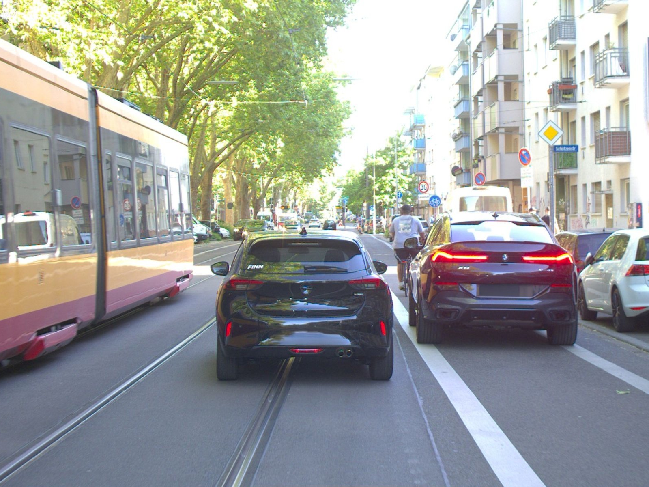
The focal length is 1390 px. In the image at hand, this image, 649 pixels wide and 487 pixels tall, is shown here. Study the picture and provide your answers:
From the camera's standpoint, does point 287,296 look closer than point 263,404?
No

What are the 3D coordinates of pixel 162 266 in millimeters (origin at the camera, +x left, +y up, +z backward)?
(2545, -366, -21838)

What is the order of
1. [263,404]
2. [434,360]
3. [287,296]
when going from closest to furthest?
1. [263,404]
2. [287,296]
3. [434,360]

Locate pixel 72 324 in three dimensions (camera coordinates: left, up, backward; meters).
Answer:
(2.78, -0.89, -15.37)

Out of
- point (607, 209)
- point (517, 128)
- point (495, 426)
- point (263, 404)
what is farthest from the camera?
point (517, 128)

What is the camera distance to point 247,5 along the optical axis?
52.7 m

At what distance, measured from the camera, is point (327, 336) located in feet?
41.2

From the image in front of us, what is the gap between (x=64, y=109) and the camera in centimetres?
1512

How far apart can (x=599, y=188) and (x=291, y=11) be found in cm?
1515

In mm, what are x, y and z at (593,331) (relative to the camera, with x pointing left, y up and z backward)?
(-3949, -1285, -20389)

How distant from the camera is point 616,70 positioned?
48.2 meters

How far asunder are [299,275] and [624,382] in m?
3.47

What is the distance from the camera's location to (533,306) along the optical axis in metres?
16.6

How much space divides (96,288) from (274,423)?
21.1ft

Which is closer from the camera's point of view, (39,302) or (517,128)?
(39,302)

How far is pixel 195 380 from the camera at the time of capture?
13499 millimetres

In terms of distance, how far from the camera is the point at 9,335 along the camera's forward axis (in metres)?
12.5

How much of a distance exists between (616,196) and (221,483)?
46.1 meters

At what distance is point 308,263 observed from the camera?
1284 cm

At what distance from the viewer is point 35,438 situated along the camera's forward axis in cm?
1000

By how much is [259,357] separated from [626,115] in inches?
1579

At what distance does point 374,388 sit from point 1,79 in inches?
173

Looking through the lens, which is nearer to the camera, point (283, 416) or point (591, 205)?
point (283, 416)
